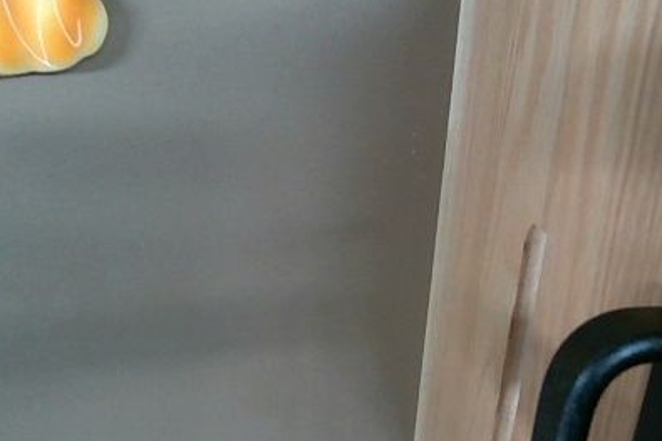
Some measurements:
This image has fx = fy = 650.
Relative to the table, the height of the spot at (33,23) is 3.0 cm.
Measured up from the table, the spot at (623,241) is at 21.2 cm.
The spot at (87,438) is 0.0 cm above the table.
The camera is 37.0 cm above the table.
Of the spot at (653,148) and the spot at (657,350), the spot at (657,350) is higher.
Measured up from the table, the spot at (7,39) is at 3.1 cm.
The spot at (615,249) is 20.9 cm above the table.
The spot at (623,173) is 20.4 cm above the table.
